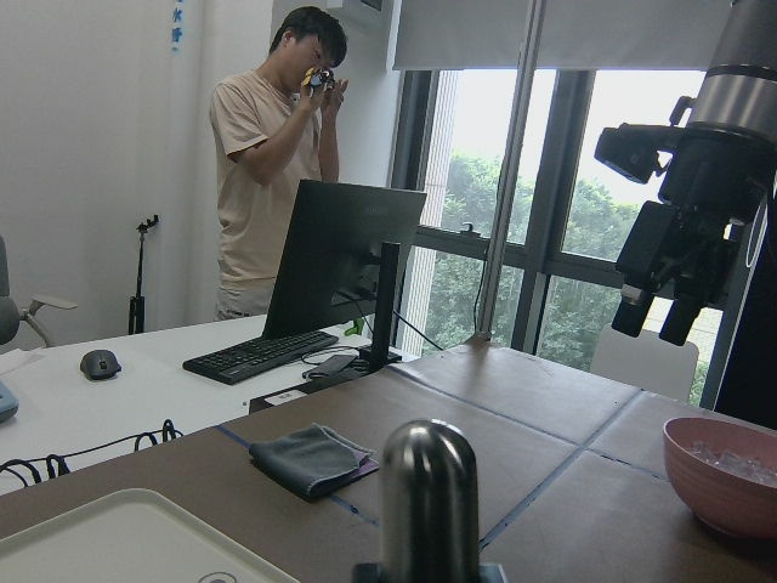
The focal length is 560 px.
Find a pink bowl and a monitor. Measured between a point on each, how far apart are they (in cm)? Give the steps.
Pink bowl: at (737, 504), depth ≈ 64.5 cm
Monitor: at (335, 254), depth ≈ 117.9 cm
Gap across the image ≈ 60.6 cm
Depth gap = 117.9 − 64.5 = 53.4 cm
Distance = √(gap across the image² + depth gap²) = √(60.6² + 53.4²) = 80.8 cm
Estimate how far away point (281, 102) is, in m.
1.871
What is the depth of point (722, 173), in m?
0.428
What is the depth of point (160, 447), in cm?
72.7
